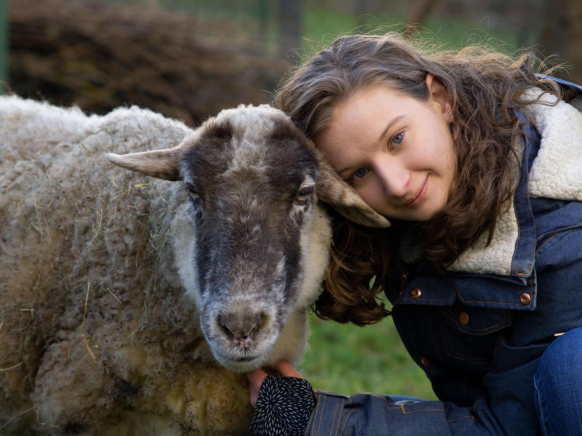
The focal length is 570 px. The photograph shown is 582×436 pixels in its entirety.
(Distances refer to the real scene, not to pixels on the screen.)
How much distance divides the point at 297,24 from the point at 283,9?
1.10 feet

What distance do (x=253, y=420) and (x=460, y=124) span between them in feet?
4.55

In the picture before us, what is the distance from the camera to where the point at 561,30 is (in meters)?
5.69

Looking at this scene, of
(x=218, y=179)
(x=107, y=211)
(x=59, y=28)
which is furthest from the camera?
(x=59, y=28)

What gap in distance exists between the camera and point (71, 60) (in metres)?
6.44

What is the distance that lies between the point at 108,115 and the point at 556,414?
7.41ft

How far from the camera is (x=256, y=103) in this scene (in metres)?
7.82

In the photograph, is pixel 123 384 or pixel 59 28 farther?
pixel 59 28

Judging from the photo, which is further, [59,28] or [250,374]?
[59,28]

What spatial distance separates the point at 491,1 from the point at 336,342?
43.7 feet

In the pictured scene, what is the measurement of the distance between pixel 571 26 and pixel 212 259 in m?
5.18

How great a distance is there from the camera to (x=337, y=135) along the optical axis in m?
2.18

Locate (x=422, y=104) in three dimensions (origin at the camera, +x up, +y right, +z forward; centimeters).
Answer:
(44, 51, 221)

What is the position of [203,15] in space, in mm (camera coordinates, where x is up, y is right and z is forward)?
(3227, -1390, 9070)

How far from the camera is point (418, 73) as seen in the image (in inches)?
89.3

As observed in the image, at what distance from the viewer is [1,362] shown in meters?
2.40

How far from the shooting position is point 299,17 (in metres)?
9.31

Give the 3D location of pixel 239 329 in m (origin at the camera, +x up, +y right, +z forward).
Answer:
(-0.35, -0.16, 1.80)

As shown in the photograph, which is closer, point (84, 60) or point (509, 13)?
point (84, 60)

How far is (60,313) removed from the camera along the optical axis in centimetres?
235

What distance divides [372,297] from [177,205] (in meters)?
0.90

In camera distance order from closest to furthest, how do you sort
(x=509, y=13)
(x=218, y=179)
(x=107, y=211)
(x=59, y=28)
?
(x=218, y=179)
(x=107, y=211)
(x=59, y=28)
(x=509, y=13)

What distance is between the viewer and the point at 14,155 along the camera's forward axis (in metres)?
2.66
